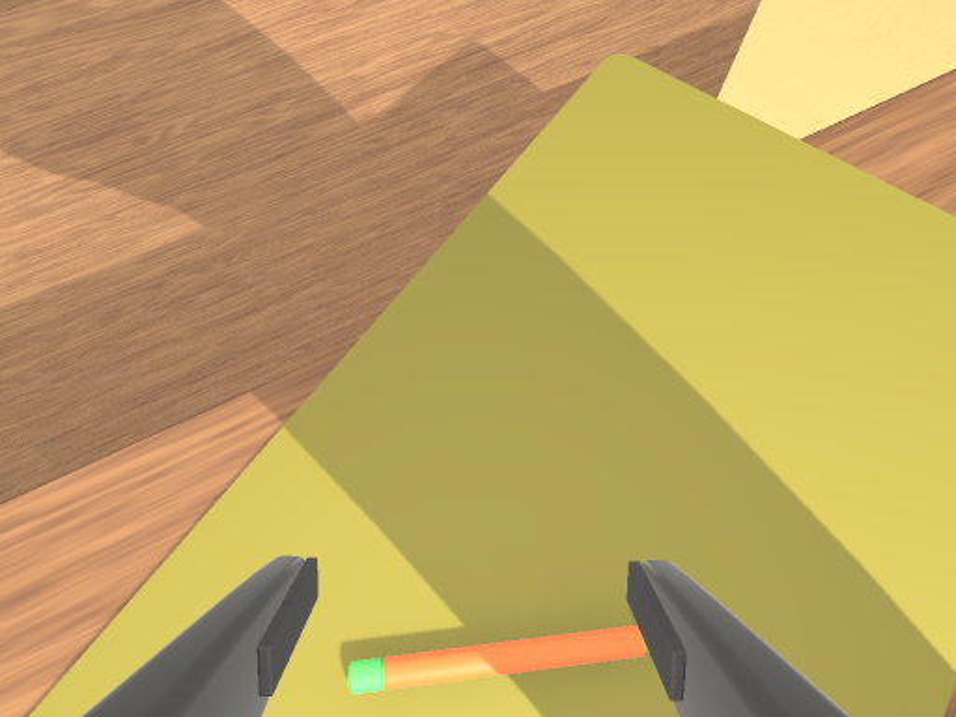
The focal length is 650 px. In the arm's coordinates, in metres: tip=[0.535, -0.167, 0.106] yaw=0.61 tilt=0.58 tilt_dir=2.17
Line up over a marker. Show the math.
Marker: pixel (495, 660)
Spot straight below the gripper: (471, 610)
Offset right in the picture ≈ 0.009 m
Offset up in the picture ≈ -0.017 m
Picture right, in the arm's axes = (cos(yaw), sin(yaw)) = (cos(0.61), sin(0.61)) = (0.820, 0.573)
Picture up, in the arm's axes = (-sin(yaw), cos(yaw)) = (-0.573, 0.820)
Move = offset right × picture right + offset up × picture up = 0.009 × (0.820, 0.573) + (-0.017) × (-0.573, 0.820) = (0.017, -0.009) m
Goal = tip + move = (0.535, -0.167) + (0.017, -0.009) = (0.552, -0.176) m
Length of the move = √(0.017² + (-0.009)²) = 0.019 m
Lined up already (within 0.02 m)? 0.019 < 0.02, so yes
